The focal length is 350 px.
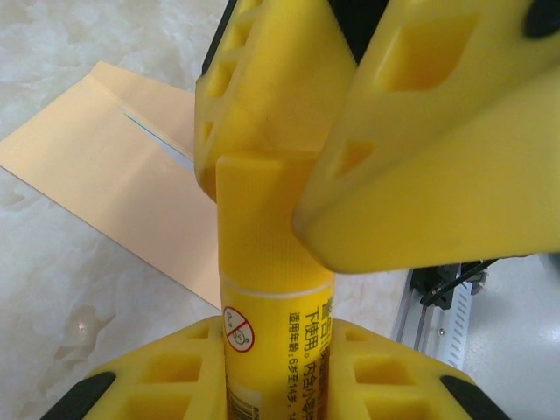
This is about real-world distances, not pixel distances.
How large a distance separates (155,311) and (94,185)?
0.376ft

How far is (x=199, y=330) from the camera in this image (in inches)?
3.29

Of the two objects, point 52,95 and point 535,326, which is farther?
point 535,326

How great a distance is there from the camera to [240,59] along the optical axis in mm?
80

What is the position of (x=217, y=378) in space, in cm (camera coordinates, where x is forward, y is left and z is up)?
(6.6, 1.1, -3.2)

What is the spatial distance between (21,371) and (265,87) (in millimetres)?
255

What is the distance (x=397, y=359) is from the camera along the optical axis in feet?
0.234

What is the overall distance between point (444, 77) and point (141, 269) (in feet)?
0.907

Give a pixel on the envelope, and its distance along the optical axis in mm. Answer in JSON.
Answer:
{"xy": [105, 157], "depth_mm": 292}

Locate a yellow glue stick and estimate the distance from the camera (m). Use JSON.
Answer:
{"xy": [276, 332], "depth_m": 0.067}

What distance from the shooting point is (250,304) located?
0.219 ft

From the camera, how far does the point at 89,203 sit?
275mm

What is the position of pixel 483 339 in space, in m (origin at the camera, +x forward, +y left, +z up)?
(0.482, -0.296, -0.179)

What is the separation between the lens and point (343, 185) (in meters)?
0.046

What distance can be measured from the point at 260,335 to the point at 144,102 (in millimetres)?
313

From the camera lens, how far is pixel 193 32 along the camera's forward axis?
384mm

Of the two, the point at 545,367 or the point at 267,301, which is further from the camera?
the point at 545,367

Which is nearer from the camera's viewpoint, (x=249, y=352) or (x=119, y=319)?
(x=249, y=352)

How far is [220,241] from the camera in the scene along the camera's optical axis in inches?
2.74
